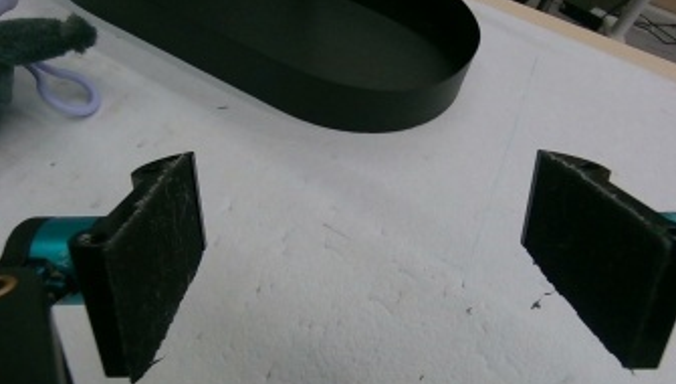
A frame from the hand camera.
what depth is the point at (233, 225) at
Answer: 19.0 centimeters.
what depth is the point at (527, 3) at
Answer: 94.0 centimeters.
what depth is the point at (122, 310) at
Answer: 7.1 centimeters.
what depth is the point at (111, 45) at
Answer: 25.3 centimeters.
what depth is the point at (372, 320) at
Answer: 17.2 centimeters.
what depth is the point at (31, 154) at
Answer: 19.5 centimeters.
